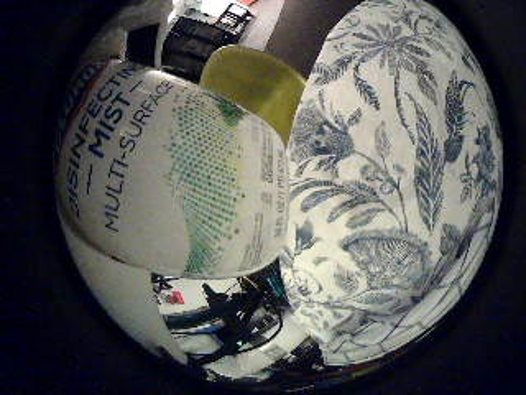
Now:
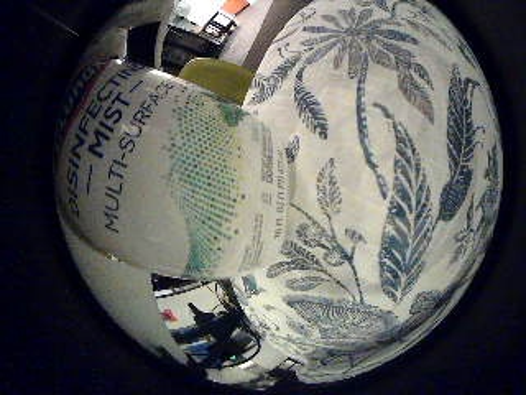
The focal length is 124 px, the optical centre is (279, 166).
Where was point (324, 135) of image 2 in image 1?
[377, 108]
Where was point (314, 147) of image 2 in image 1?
[372, 115]
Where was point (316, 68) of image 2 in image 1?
[368, 65]
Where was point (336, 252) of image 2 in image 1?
[388, 183]
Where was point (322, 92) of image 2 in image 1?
[374, 82]
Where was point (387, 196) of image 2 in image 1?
[414, 143]
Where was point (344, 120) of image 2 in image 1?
[388, 100]
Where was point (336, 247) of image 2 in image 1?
[388, 179]
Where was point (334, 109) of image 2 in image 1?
[382, 93]
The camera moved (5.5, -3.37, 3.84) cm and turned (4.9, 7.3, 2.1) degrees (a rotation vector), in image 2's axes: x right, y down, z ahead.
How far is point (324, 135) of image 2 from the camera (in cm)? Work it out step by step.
Match in image 1: (377, 108)
Lens distortion: too large to triangulate
Depth by eye ≈ 7.3 cm
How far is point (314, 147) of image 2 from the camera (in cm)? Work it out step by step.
Match in image 1: (372, 115)
Lens distortion: too large to triangulate
Depth by eye ≈ 7.7 cm
